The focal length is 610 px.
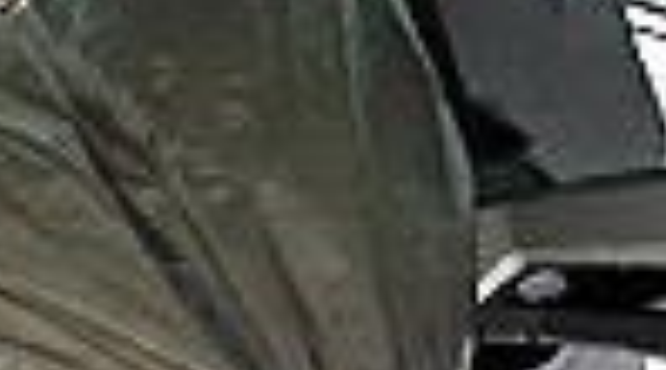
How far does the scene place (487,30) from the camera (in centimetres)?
59.1

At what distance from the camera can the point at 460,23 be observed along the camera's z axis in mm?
580

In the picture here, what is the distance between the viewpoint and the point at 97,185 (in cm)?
15.3

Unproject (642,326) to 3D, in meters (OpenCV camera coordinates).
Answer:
(0.128, 0.059, 0.266)

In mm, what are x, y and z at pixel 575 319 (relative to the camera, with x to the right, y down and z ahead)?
(112, 63, 294)

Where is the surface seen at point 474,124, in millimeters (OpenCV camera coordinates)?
(122, -53, 558)

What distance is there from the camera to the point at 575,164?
595 millimetres

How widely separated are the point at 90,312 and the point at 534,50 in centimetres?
54.9

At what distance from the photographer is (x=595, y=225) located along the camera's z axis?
0.268 m

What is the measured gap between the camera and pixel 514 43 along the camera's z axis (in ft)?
1.969

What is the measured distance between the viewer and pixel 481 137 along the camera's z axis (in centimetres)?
54.8

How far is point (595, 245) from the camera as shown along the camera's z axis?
10.56 inches

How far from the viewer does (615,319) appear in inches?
10.90
